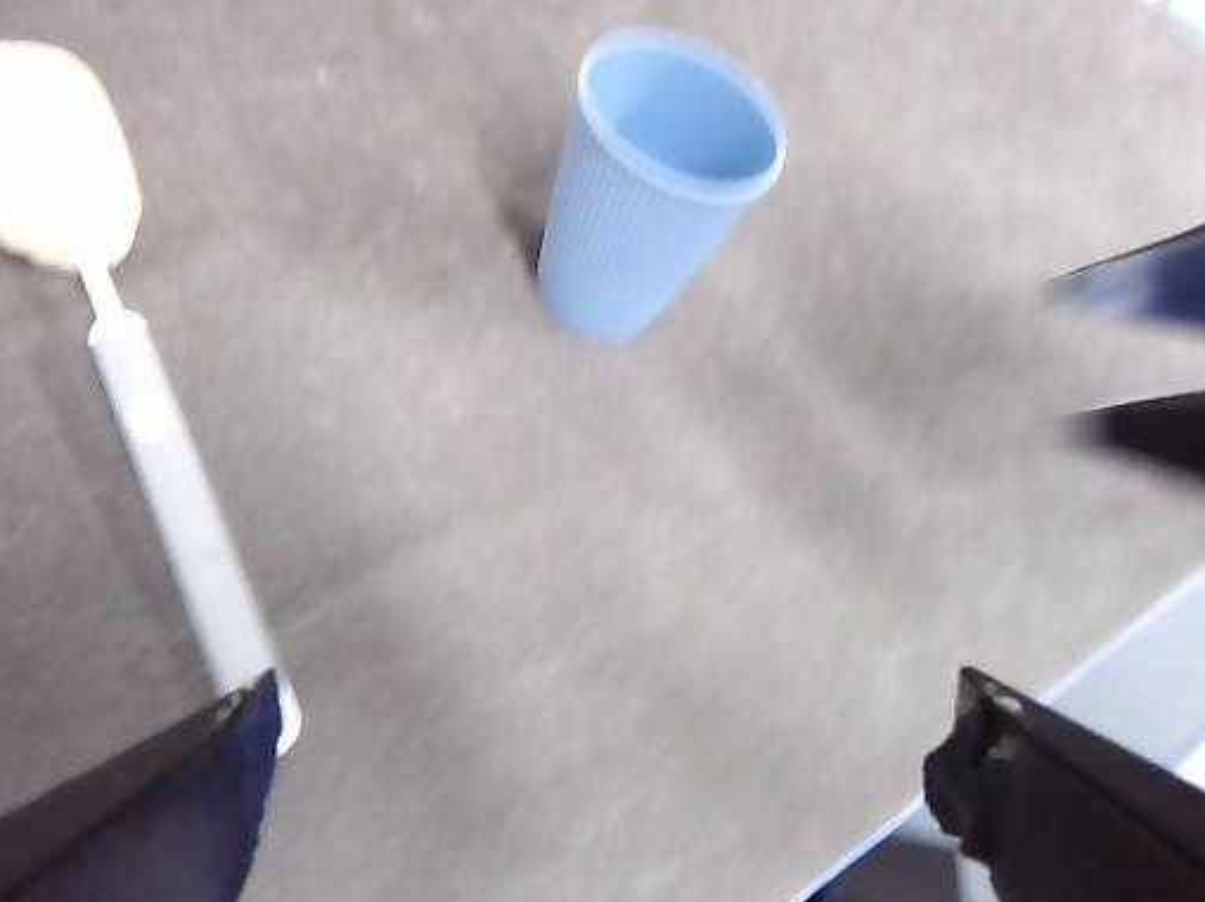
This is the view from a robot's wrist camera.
the cup real width: 7 cm.
straight-line distance the cup at column 675, row 133 to the brush handle at column 228, row 621: 26 cm.
the brush handle depth: 35 cm.
